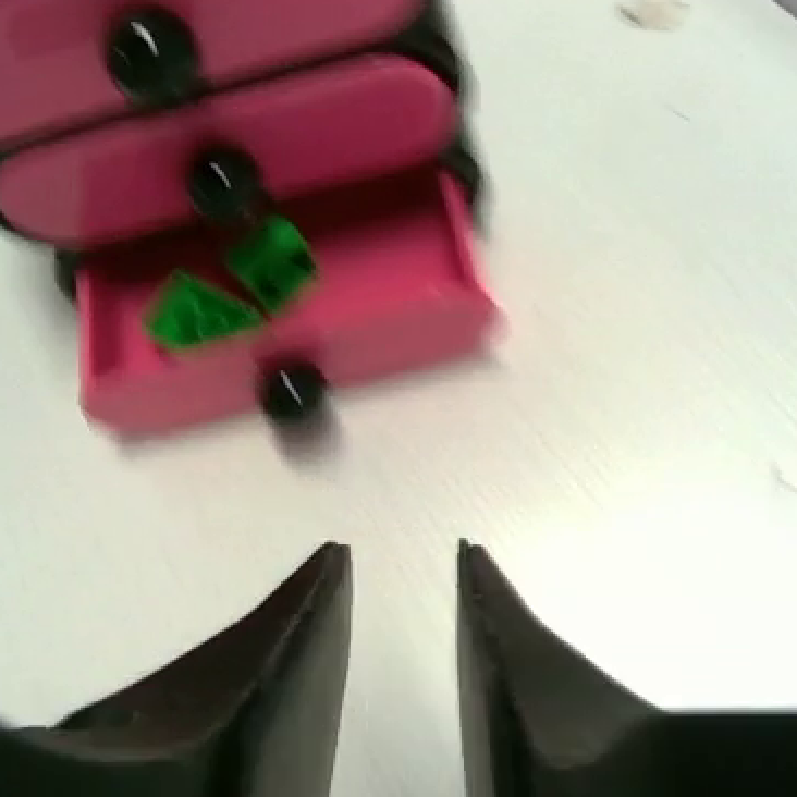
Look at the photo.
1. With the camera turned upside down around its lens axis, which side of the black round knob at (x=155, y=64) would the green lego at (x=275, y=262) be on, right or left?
left
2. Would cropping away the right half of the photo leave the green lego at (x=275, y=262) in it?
yes
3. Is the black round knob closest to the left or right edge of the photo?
left
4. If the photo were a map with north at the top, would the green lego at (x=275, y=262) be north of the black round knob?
no
